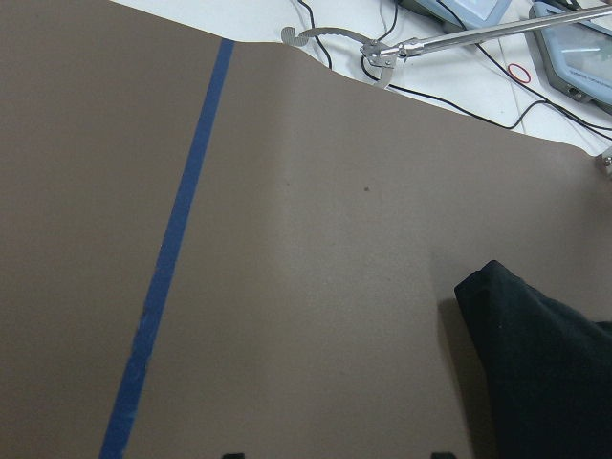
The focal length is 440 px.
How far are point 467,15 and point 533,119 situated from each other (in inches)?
7.35

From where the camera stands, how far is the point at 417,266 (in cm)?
30.1

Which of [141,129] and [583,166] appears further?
[583,166]

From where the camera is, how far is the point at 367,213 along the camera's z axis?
31.1cm

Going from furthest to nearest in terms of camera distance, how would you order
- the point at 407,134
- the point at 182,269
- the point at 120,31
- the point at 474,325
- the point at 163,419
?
the point at 407,134 → the point at 120,31 → the point at 474,325 → the point at 182,269 → the point at 163,419

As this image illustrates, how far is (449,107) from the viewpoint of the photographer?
1.951 feet

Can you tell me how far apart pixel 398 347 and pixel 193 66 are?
0.808 ft

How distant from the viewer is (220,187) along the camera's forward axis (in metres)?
0.283

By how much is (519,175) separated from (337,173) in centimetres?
17.7

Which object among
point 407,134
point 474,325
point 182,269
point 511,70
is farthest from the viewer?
point 511,70

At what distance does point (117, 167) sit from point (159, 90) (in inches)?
2.90

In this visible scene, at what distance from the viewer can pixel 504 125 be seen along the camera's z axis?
614 mm

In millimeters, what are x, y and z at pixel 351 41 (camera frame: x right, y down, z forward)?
(60, -256, 597)

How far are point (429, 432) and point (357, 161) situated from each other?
0.621 ft

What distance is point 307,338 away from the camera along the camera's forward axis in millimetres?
250

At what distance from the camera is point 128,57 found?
0.315m

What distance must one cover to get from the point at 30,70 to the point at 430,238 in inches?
11.39

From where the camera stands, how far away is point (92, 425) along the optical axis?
0.197 meters

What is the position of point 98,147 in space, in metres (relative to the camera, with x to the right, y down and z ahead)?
(-0.126, -0.051, 0.270)

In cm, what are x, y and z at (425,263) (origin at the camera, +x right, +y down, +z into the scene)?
(8.1, 2.2, 30.5)

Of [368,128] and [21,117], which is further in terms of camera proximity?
[368,128]

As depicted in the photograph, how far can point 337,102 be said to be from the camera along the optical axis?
1.183 feet

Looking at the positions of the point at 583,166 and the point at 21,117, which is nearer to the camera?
the point at 21,117
